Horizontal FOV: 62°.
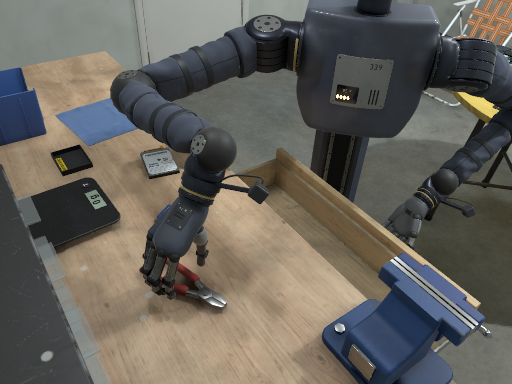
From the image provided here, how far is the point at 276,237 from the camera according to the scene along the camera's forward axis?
85.5 cm

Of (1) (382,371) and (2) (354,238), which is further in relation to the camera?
(2) (354,238)

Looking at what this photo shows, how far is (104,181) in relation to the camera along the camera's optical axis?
96.7 cm

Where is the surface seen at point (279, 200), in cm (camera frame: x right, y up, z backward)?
(6.5, -2.3, -118.8)

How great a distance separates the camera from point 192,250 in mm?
819

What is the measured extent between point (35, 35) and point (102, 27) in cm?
40.2

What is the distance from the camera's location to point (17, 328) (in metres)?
0.345

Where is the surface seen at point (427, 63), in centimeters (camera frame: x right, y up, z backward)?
(36.8, 27.6, -92.2)

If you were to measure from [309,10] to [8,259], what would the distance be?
0.783 m

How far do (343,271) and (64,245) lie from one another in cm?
60.3

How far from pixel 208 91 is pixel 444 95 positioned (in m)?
1.835

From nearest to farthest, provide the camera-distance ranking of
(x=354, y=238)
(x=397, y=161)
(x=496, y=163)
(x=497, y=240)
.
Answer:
1. (x=354, y=238)
2. (x=497, y=240)
3. (x=496, y=163)
4. (x=397, y=161)

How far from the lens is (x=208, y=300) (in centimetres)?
71.7

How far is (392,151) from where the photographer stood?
8.904 ft

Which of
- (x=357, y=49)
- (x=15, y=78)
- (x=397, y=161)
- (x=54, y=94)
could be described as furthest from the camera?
(x=397, y=161)

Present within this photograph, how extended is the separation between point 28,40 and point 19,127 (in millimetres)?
1839

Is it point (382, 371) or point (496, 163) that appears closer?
point (382, 371)

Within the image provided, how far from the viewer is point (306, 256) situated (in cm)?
82.0

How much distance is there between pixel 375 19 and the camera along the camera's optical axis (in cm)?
89.6

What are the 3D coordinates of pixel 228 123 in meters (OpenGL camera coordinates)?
(-0.185, 0.460, -2.890)

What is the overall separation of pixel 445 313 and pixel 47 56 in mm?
2776

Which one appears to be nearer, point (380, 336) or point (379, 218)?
point (380, 336)

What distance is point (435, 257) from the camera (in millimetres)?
2029
